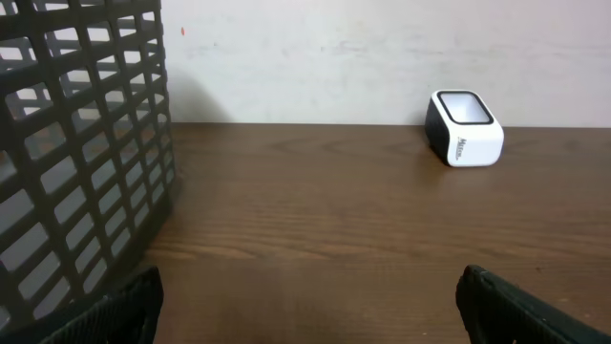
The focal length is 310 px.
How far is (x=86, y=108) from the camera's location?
0.21m

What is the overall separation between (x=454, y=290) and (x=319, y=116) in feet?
1.32

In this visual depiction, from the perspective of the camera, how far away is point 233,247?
0.34 meters

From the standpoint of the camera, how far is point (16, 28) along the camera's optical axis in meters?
0.15

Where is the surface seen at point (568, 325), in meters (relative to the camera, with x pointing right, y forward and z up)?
(0.050, 0.059, -0.029)

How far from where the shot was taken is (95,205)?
229 millimetres

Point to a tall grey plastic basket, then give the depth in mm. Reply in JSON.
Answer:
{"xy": [87, 143], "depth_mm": 226}

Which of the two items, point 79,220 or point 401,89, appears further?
point 401,89

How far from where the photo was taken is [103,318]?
7.0 centimetres

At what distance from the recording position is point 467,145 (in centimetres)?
46.4

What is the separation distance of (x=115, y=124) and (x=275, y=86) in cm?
36.1

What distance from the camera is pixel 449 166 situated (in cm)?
48.6

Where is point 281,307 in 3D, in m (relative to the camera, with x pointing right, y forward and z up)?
(-0.023, 0.277, -0.120)

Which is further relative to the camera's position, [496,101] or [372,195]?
[496,101]

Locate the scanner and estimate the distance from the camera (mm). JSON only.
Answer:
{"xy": [463, 126], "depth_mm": 461}

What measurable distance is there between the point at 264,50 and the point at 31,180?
44.1 cm

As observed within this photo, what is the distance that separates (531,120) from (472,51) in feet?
0.67

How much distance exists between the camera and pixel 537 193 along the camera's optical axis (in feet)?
1.41

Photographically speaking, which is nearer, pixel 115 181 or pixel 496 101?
pixel 115 181
